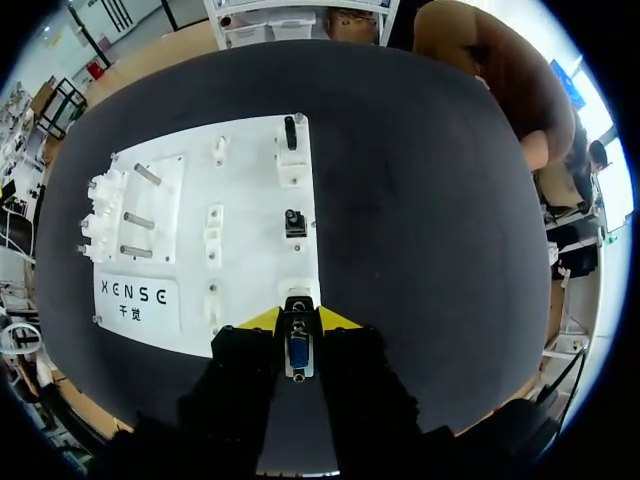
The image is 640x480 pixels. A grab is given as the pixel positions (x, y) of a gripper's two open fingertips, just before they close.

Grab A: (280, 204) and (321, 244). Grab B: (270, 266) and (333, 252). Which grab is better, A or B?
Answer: A

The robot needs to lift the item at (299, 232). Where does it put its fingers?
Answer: [[274, 228], [318, 228]]

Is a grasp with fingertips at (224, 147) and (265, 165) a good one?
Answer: No

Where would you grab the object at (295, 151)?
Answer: [[264, 149], [320, 143]]

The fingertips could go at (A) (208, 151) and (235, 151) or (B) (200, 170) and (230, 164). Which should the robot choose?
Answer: A

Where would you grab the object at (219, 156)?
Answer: [[208, 151], [235, 147]]

